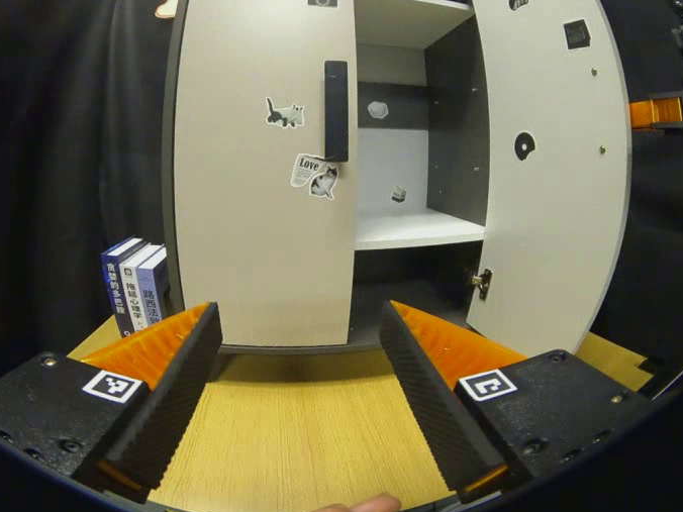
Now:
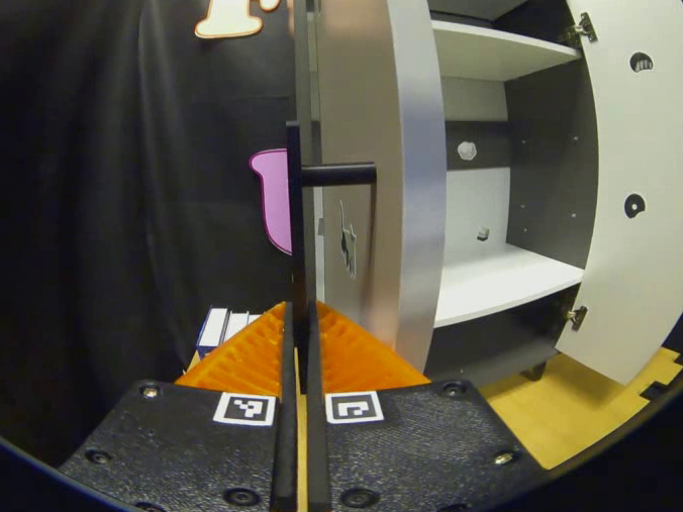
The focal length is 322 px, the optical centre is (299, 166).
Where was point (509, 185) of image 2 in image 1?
[427, 149]
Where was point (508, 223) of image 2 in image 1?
[428, 188]
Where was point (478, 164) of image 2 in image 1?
[391, 124]
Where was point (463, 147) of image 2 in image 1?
[373, 106]
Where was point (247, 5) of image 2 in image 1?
out of view
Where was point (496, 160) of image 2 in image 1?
[412, 122]
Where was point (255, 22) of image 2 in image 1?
hidden
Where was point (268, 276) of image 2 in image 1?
hidden
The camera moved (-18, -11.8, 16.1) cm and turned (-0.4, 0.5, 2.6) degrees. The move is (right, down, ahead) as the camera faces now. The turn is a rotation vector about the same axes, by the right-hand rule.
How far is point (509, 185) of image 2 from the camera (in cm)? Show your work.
In image 1: (427, 149)
Lens distortion: too large to triangulate
Depth ≈ 63.1 cm
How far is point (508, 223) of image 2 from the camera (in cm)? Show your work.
In image 1: (428, 188)
Lens distortion: too large to triangulate
Depth ≈ 63.9 cm
